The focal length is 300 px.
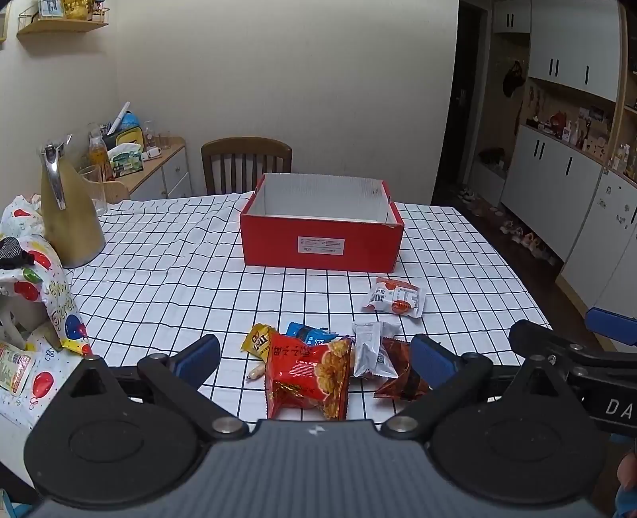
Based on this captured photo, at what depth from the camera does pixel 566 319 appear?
1430mm

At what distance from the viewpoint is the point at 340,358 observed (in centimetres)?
32.7

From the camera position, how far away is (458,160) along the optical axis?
297.6cm

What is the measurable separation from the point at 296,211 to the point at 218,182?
86.2cm

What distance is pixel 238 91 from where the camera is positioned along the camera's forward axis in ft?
3.758

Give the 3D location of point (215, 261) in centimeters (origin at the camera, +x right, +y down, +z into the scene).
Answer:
(-19.4, -0.8, 56.0)

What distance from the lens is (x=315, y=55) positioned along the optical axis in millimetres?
1071

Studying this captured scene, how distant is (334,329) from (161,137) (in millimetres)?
1246

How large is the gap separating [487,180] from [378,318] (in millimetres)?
2861

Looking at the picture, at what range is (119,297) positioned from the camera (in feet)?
1.516

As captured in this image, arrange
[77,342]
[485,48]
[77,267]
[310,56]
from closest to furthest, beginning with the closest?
[77,342]
[77,267]
[310,56]
[485,48]

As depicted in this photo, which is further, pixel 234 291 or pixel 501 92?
pixel 501 92

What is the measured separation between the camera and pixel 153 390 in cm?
7.5

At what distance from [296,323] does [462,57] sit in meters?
3.307

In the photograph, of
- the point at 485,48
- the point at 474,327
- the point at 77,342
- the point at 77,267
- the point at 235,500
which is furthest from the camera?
the point at 485,48

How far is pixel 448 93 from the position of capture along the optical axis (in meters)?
1.178

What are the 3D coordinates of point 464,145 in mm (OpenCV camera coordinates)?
(1675, -1342, 2843)

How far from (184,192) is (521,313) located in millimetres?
1384

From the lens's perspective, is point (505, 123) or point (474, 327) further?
point (505, 123)

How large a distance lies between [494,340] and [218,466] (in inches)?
19.59

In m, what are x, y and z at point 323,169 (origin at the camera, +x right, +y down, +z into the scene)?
(0.040, -0.473, 1.413)

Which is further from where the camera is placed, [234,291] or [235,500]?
[234,291]

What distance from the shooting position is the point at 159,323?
42.3 cm
